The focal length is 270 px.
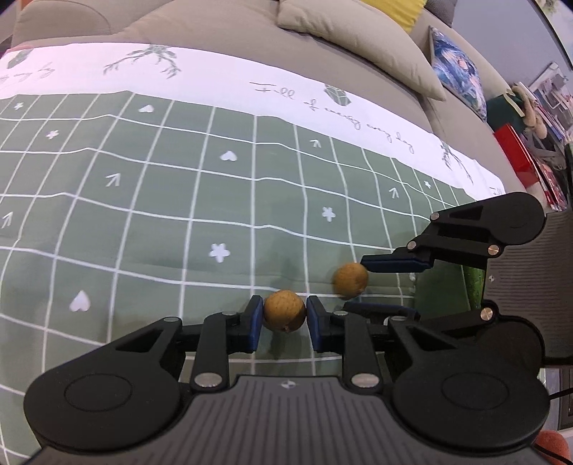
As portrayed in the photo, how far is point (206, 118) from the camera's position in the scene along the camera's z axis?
0.805 ft

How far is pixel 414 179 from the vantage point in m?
0.34

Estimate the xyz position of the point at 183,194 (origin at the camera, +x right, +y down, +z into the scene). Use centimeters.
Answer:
(-8.2, -3.5, 19.7)

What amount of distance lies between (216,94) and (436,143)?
1.379ft

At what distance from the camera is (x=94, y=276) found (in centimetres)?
14.1

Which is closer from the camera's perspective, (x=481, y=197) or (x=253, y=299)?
(x=253, y=299)

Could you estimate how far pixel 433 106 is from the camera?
0.58m

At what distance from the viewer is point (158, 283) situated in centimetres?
16.0

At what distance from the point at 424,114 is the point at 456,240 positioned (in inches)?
21.66

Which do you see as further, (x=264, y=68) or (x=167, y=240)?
(x=264, y=68)

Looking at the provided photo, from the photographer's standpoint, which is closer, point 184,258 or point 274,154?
point 184,258

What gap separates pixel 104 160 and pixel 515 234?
30.3 cm

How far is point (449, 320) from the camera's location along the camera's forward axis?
0.397 ft

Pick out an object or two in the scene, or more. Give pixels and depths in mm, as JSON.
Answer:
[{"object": "green checked cloth", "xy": [150, 229], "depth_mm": 174}]

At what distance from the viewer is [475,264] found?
0.13 m

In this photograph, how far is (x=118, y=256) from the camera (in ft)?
0.51

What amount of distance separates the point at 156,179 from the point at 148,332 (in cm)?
14.9

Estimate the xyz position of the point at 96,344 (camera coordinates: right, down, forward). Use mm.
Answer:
(-119, 66, 125)
